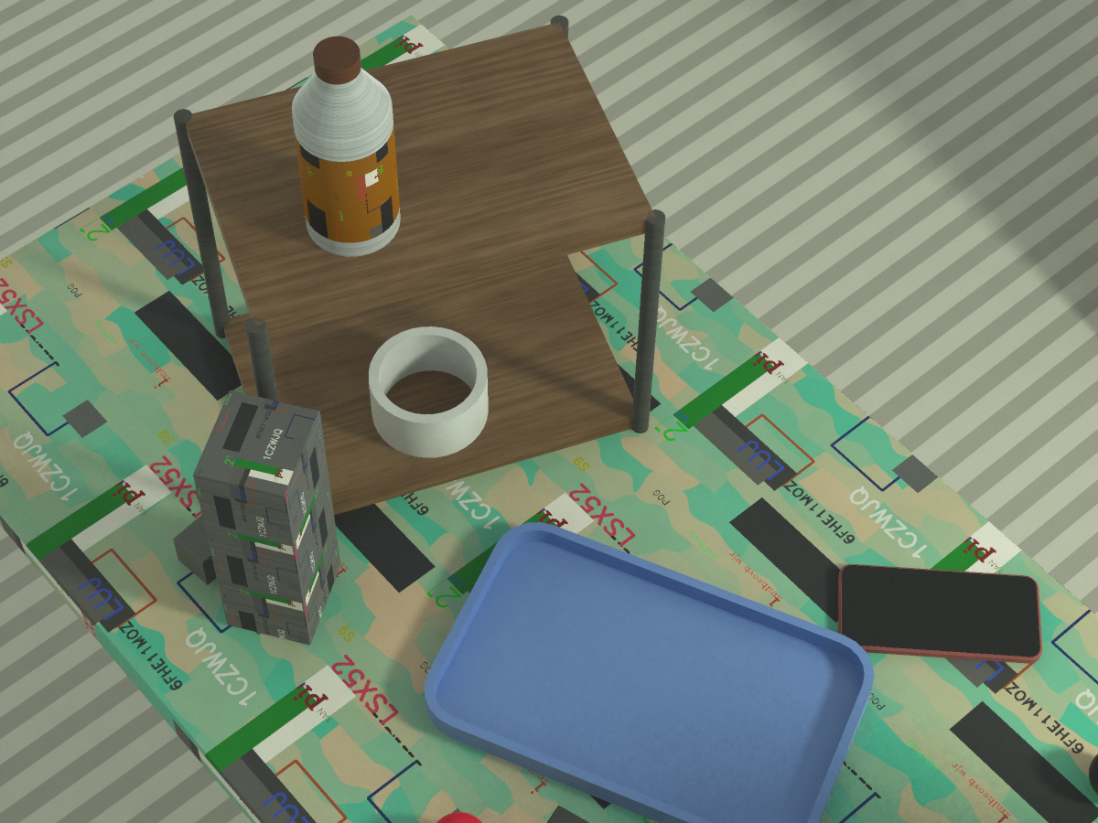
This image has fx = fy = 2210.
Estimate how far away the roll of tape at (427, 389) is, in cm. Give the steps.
True size ≈ 10.4 cm
Endpoints: (426, 326), (430, 457)
Size in pixels = √((430 − 426)² + (457 − 326)²) = 131 px
Depth = focal length × true size / size in pixels = 2210 × 10.4 / 131 = 175.5 cm
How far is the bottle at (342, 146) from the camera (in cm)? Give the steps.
True size ≈ 6.4 cm
Endpoints: (297, 150), (394, 142)
Size in pixels = √((394 − 297)² + (150 − 142)²) = 97 px
Depth = focal length × true size / size in pixels = 2210 × 6.4 / 97 = 145.8 cm
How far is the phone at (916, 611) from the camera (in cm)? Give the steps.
True size ≈ 15.1 cm
Endpoints: (838, 606), (1040, 620)
Size in pixels = √((1040 − 838)² + (620 − 606)²) = 202 px
Depth = focal length × true size / size in pixels = 2210 × 15.1 / 202 = 165.2 cm
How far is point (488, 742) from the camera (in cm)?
158.4
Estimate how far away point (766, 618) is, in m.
1.646
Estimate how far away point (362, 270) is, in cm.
151.8
